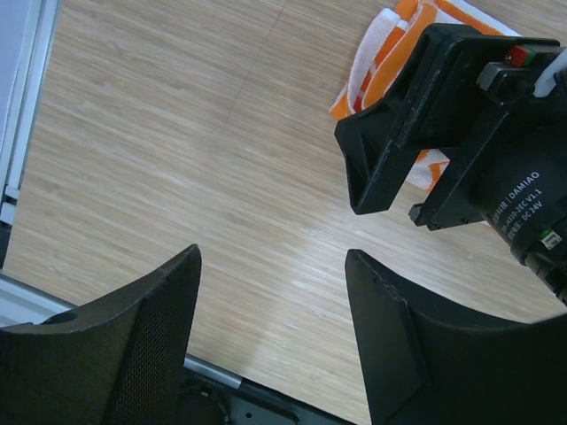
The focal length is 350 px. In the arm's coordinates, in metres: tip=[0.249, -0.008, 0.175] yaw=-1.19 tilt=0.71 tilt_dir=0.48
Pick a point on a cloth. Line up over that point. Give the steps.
Cloth: pixel (391, 39)
Where the gripper would land: (295, 203)
Offset right in the image ≈ 0.073 m
Offset up in the image ≈ 0.129 m
Image right, in the arm's axes = (cos(yaw), sin(yaw)) = (cos(-1.19), sin(-1.19)) = (0.372, -0.928)
Image up, in the arm's axes = (-sin(yaw), cos(yaw)) = (0.928, 0.372)
Move = offset right × image right + offset up × image up = 0.073 × (0.372, -0.928) + 0.129 × (0.928, 0.372) = (0.147, -0.020) m
Goal = tip + move = (0.249, -0.008) + (0.147, -0.020) = (0.396, -0.028) m
Distance to move = √(0.147² + (-0.020)²) = 0.148 m
Lined up already (within 0.02 m)? 0.148 ≥ 0.02, so no
